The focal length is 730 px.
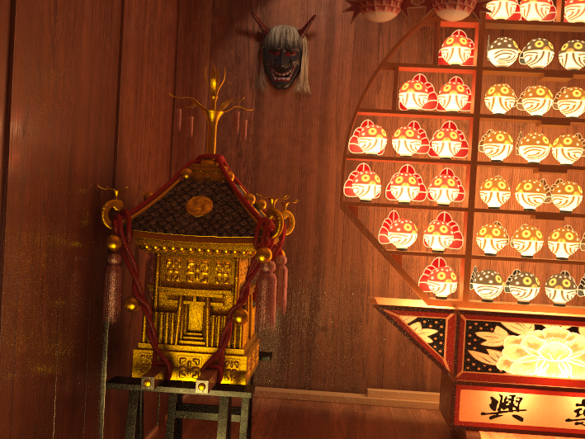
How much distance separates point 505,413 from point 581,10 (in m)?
1.88

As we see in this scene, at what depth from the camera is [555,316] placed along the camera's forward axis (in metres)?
3.26

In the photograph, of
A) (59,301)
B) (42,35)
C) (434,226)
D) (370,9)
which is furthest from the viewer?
(434,226)

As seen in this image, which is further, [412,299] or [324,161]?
[324,161]

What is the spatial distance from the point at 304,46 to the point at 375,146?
0.92 m

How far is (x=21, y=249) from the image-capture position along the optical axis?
1787mm

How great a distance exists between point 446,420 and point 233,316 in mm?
1521

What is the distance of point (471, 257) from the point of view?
3.41 m

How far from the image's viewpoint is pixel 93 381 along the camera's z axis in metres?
2.40

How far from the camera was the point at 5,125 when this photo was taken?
5.54 feet

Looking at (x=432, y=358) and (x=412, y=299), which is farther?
(x=412, y=299)

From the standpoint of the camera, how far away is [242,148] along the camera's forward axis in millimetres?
4109

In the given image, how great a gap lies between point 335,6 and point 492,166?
1.33 meters

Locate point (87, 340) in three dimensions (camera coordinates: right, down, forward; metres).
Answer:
(-0.65, 0.38, 2.32)

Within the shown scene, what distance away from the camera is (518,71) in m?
3.39

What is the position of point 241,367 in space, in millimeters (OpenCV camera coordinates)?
(-169, 489, 2402)

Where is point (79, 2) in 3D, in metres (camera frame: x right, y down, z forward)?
(-0.61, -0.62, 2.11)

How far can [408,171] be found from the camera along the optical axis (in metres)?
3.55

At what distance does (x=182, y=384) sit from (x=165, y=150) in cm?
124

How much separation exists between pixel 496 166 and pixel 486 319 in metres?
0.72

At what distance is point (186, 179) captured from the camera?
2.51 metres

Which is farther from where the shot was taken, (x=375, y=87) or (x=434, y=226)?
(x=375, y=87)

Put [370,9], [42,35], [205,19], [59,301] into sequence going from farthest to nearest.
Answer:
[205,19] → [370,9] → [59,301] → [42,35]
